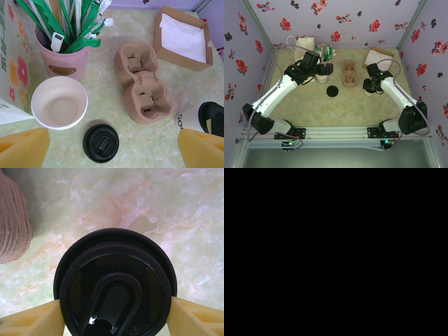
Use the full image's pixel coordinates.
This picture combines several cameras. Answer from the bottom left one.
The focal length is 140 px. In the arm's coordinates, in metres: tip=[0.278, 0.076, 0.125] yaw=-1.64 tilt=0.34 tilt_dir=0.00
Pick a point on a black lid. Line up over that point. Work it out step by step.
Black lid: at (115, 287)
Going straight down, the gripper lands at: (115, 305)
Offset right in the image ≈ 0.001 m
Offset up in the image ≈ 0.017 m
Image right, in the arm's axes = (cos(yaw), sin(yaw)) = (cos(-1.64), sin(-1.64)) = (-0.069, -0.998)
Image up, in the arm's axes = (-sin(yaw), cos(yaw)) = (0.998, -0.069)
Move = offset right * image right + offset up * image up = 0.001 * (-0.069, -0.998) + 0.017 * (0.998, -0.069) = (0.017, -0.002) m
Goal = tip + move = (0.278, 0.076) + (0.017, -0.002) = (0.295, 0.074) m
Length of the move = sqrt(0.017^2 + (-0.002)^2) = 0.017 m
Lined up already (within 0.02 m)? 0.017 < 0.02, so yes
